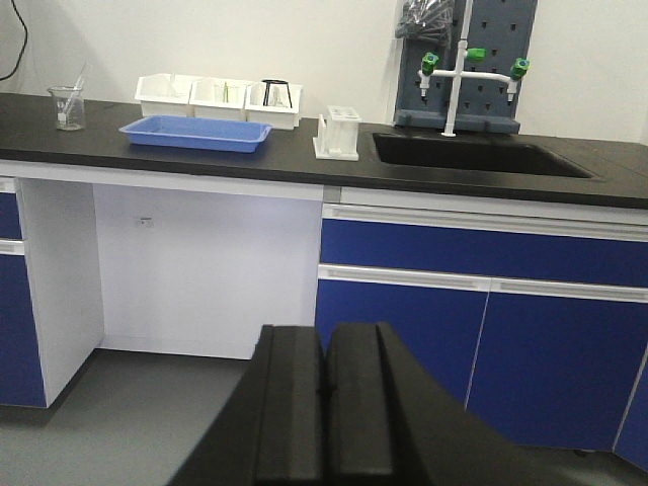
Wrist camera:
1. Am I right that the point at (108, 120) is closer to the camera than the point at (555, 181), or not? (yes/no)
No
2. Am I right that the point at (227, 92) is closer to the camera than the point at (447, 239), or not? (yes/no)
No
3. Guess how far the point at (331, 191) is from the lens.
From where the picture was taken, the point at (331, 191) is about 1065 mm away.
